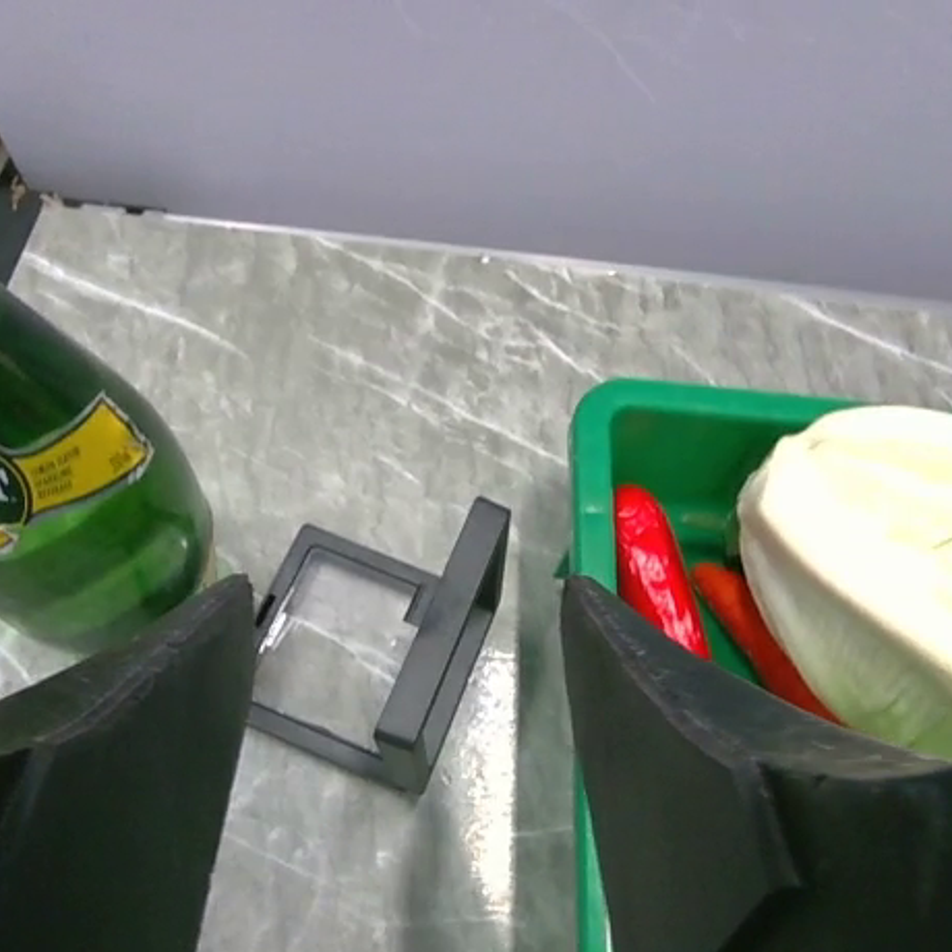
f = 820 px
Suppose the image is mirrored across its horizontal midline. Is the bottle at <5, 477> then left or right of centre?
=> left
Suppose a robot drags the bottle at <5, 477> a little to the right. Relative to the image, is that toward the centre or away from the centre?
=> toward the centre
